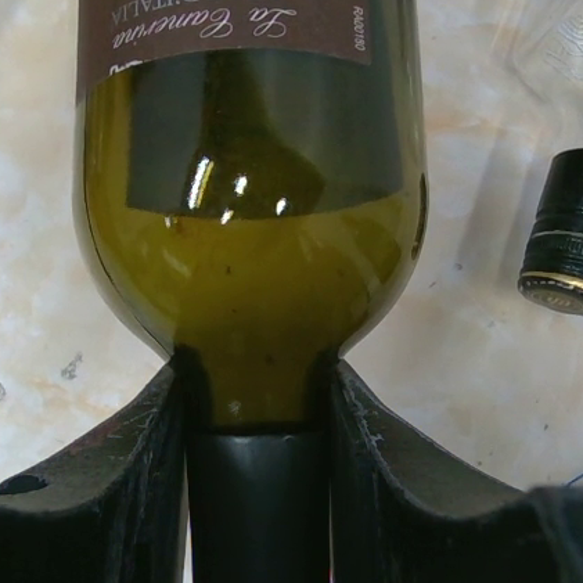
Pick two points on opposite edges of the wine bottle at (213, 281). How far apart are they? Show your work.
True size: about 6.1 cm
Edges: (99, 281), (405, 281)
Size in the image = 405 - 99 = 306 px
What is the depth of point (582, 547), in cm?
3.3
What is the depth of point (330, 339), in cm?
11.6
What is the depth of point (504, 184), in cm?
22.9
